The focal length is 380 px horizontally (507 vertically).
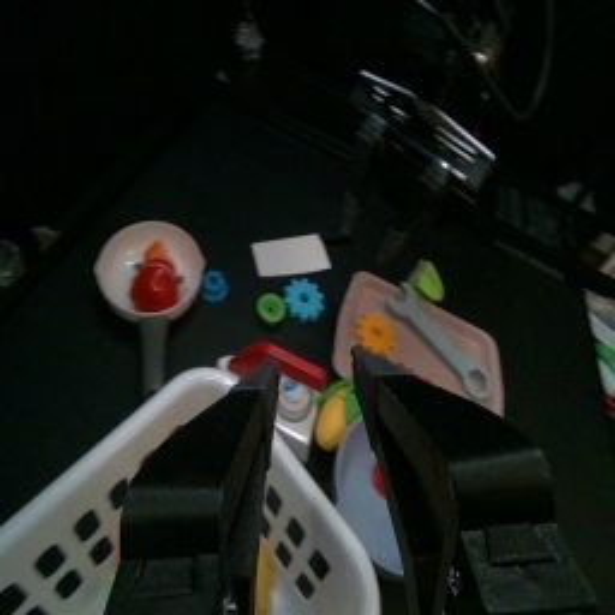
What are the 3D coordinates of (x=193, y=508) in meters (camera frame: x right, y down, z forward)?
(-0.021, 0.028, 0.070)

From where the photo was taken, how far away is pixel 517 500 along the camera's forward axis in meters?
0.071

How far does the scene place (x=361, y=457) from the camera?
40.5 cm

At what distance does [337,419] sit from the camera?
1.310ft

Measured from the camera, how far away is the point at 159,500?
7.0cm

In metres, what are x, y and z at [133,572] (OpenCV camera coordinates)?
(-0.032, 0.036, 0.068)

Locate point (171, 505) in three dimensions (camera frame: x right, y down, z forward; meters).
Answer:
(-0.026, 0.027, 0.070)

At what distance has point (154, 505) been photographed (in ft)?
0.230

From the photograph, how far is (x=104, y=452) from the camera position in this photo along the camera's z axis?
249mm

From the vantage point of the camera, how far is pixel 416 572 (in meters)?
0.099

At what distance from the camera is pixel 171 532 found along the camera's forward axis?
0.226 feet

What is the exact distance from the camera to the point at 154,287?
409 mm
